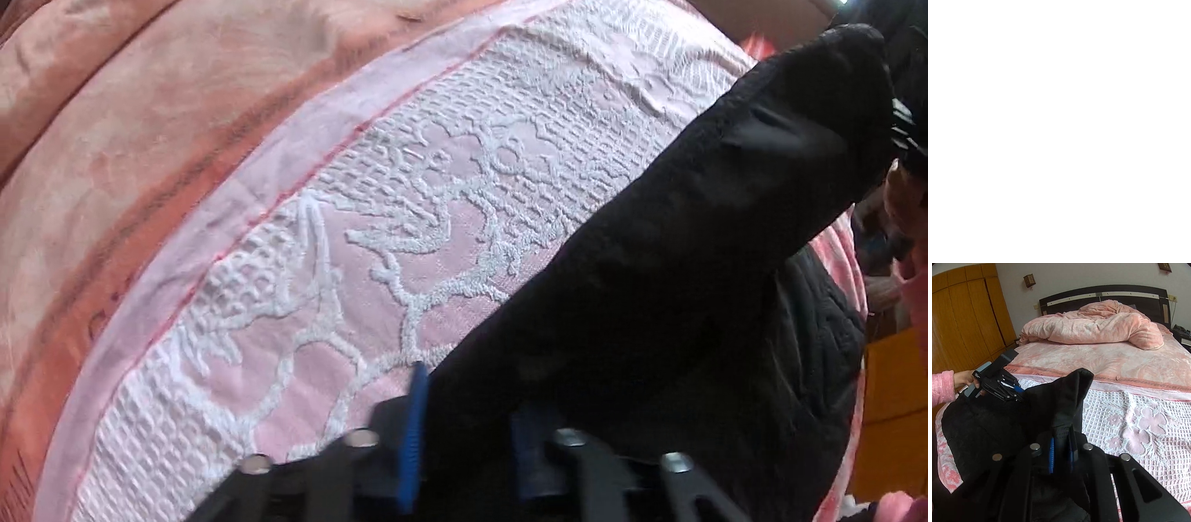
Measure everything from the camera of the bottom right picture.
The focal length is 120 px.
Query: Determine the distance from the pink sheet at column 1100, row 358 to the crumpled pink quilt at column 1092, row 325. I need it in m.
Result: 0.37 m
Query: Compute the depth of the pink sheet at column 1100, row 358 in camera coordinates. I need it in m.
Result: 0.63 m
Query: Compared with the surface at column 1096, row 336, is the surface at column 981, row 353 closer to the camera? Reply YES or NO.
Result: NO
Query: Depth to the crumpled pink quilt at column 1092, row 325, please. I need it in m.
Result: 0.80 m
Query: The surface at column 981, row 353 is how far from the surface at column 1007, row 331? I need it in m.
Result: 0.79 m
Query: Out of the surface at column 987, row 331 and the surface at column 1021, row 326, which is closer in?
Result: the surface at column 987, row 331
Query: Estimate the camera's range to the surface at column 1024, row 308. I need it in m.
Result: 2.01 m
